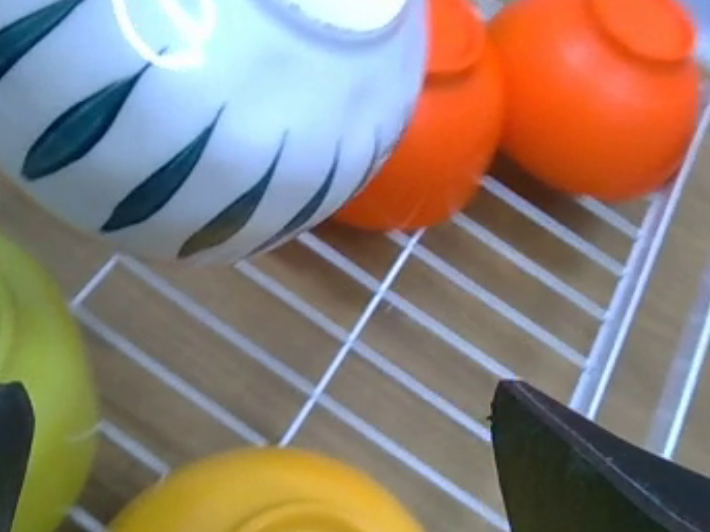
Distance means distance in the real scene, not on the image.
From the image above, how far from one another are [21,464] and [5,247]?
101 mm

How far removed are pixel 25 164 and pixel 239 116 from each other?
0.038 meters

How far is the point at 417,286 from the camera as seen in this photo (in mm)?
372

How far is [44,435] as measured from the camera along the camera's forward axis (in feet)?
0.660

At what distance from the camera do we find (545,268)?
40.4cm

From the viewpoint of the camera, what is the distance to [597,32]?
0.346 meters

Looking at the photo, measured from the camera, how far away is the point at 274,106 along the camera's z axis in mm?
138

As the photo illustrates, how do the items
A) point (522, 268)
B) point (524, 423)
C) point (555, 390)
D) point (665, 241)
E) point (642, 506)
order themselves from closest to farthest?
point (642, 506)
point (524, 423)
point (555, 390)
point (522, 268)
point (665, 241)

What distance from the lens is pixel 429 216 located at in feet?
1.066

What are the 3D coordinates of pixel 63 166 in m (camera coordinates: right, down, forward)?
(-0.050, -0.017, 0.135)

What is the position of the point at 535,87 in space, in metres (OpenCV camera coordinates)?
(0.075, -0.074, 0.349)

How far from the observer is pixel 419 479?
325 millimetres

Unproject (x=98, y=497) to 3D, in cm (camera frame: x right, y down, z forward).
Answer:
(-9.1, 8.2, 27.8)

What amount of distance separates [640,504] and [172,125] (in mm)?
89

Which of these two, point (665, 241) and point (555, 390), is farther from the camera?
point (665, 241)

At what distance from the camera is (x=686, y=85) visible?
0.357 metres

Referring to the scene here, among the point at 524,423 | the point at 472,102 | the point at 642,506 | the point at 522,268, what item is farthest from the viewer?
the point at 522,268

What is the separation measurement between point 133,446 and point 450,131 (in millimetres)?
163

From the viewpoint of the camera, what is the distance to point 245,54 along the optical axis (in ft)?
0.435

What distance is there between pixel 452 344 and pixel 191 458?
0.128 m

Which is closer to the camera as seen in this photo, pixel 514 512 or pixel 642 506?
pixel 642 506

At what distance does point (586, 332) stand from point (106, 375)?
22.3 centimetres
